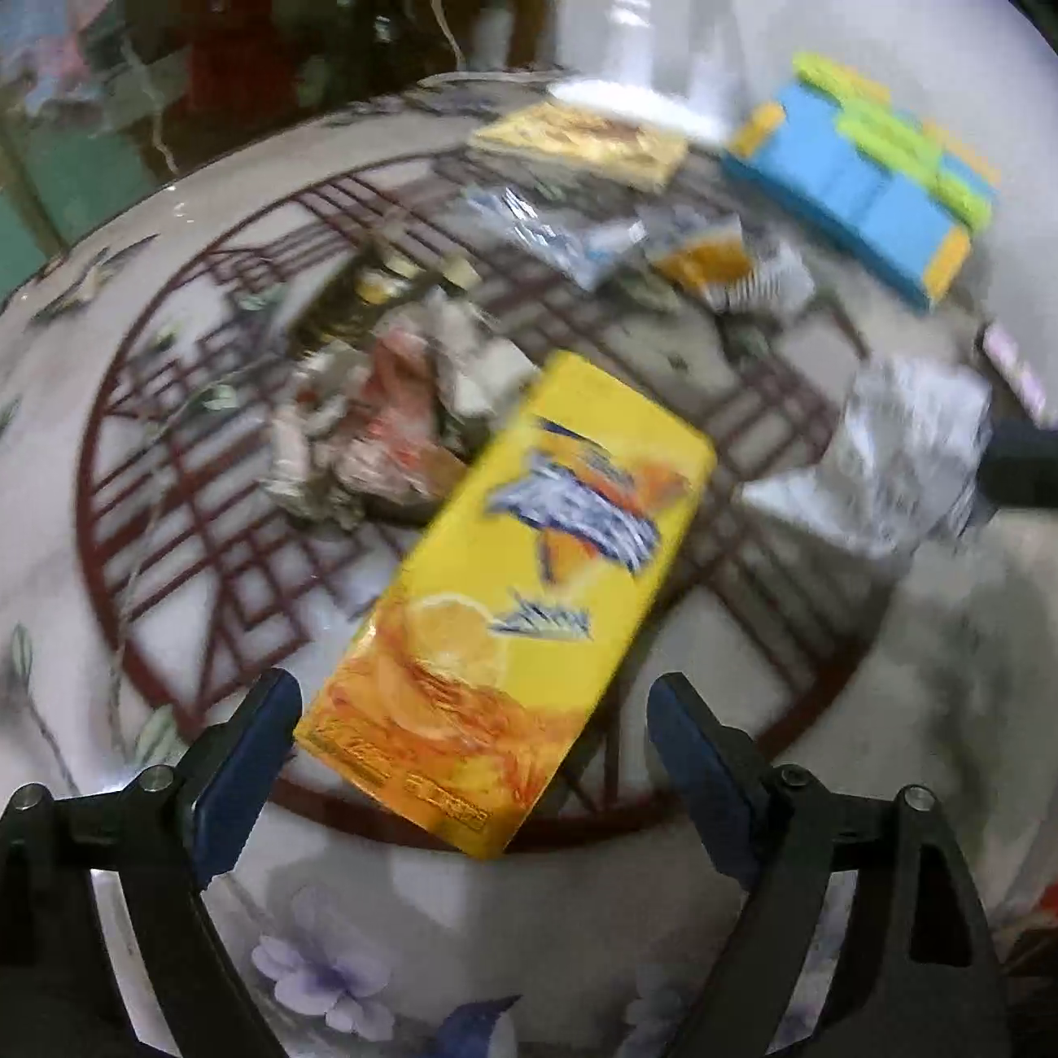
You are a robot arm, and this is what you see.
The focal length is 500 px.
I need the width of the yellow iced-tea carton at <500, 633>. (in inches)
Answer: 2.2
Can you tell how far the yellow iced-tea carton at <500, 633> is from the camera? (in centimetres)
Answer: 11.4
